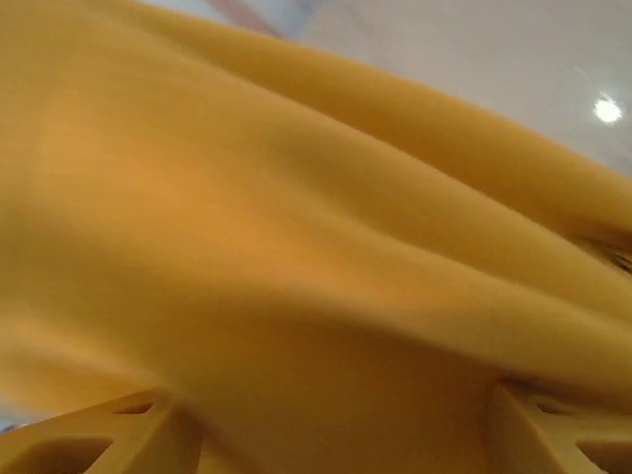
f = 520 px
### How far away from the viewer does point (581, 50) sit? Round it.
About 14 inches.

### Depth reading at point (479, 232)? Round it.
3 inches from the camera.

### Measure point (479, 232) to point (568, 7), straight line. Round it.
It's about 15 inches.

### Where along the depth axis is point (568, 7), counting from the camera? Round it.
It's about 15 inches away.

